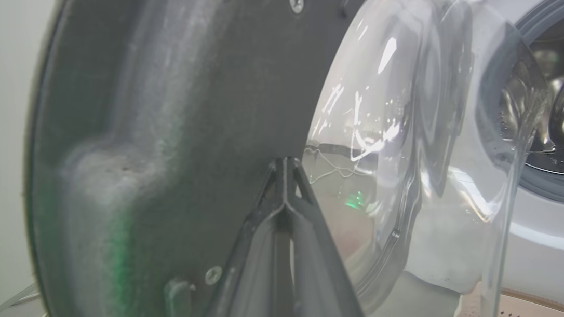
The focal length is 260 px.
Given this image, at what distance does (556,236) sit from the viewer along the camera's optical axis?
409mm

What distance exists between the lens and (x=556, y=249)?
1.336 ft

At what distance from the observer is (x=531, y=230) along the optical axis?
42.8 cm

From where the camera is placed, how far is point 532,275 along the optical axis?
449 millimetres

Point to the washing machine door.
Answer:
[167, 126]

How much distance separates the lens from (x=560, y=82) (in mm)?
337

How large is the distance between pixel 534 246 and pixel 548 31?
0.36 metres

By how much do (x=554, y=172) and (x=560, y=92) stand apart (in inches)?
5.45

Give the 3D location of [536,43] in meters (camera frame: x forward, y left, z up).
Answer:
(0.325, -0.356, 0.162)

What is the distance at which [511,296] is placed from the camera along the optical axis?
434 mm

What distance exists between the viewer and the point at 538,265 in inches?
17.15

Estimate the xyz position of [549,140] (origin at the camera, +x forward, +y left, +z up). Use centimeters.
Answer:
(38.2, -43.4, 2.8)

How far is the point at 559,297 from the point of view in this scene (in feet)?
1.44

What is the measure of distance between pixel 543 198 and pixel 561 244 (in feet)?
0.29
